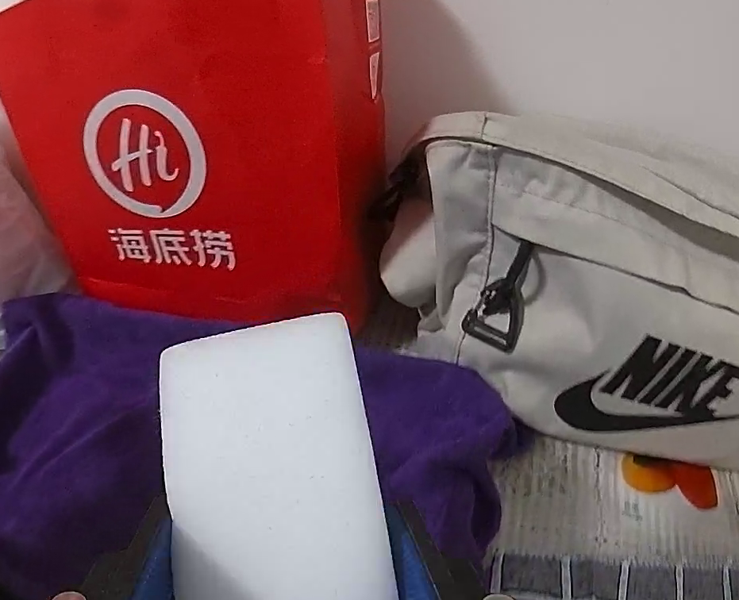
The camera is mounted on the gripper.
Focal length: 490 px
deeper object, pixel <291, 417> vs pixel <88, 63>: Pixel <88, 63>.
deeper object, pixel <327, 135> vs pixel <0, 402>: Pixel <0, 402>.
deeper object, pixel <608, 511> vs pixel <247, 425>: Pixel <608, 511>.
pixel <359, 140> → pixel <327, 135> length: 4.4 centimeters.
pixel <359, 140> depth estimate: 27.5 centimeters.
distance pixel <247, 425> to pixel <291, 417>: 1.1 centimeters.
